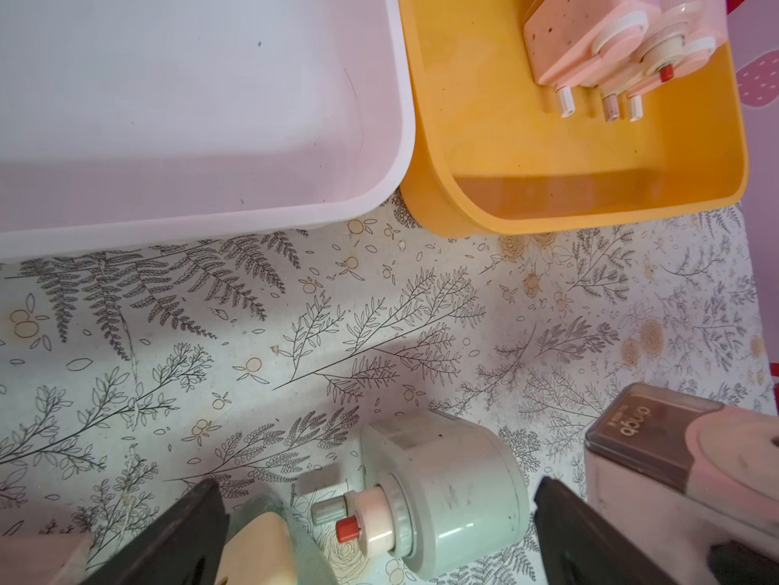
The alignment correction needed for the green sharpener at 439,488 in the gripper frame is 1in to the right and 2in down.
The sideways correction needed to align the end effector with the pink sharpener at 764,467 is 6in to the right.
